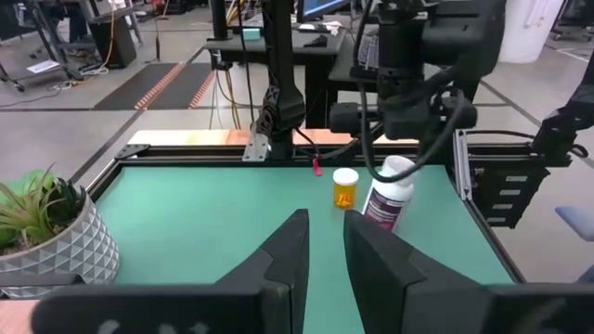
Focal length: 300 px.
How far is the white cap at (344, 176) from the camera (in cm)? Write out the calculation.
Actual span ≈ 4.5 cm
Endpoints: (333, 176), (358, 176)
Span in pixels = 358 - 333 = 25 px
Distance from the camera = focal length × actual span / span in pixels = 300 × 4.5 / 25 = 54.0 cm
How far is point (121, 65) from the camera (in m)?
3.77
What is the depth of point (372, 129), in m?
0.42
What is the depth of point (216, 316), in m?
0.04
